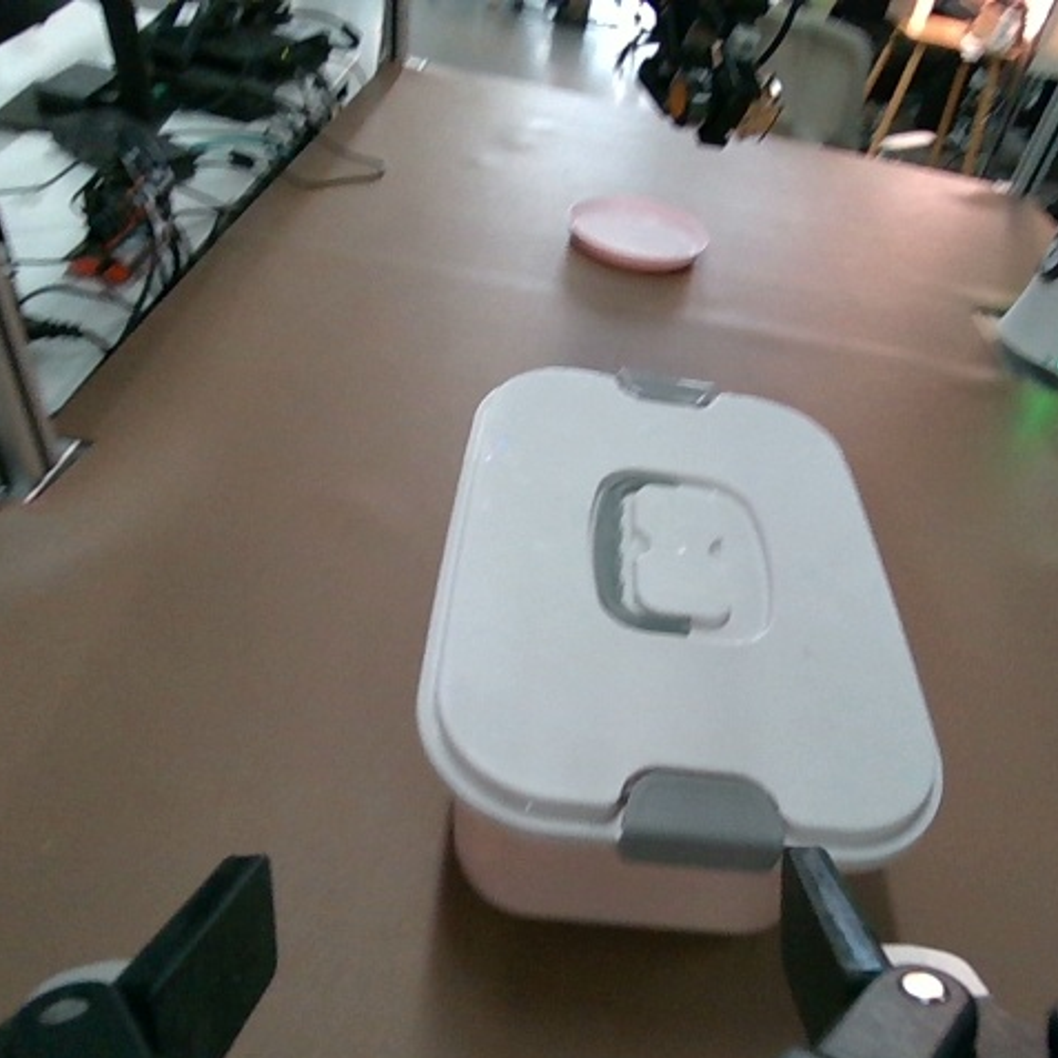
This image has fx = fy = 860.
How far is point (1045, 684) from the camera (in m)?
0.65
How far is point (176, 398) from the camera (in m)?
0.72
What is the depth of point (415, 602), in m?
0.60
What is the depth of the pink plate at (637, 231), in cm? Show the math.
Physical size ≈ 18.0 cm
Edge pixels: (568, 224), (706, 244)
Apparent size = sqrt((706 - 568)^2 + (244 - 224)^2) = 139 px
Depth = focal length * physical size / apparent size = 860 * 18.0 / 139 = 111.4 cm
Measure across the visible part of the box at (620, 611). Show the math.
Physical size ≈ 23.5 cm
Edge pixels: (437, 583), (910, 657)
Apparent size = sqrt((910 - 437)^2 + (657 - 583)^2) = 479 px
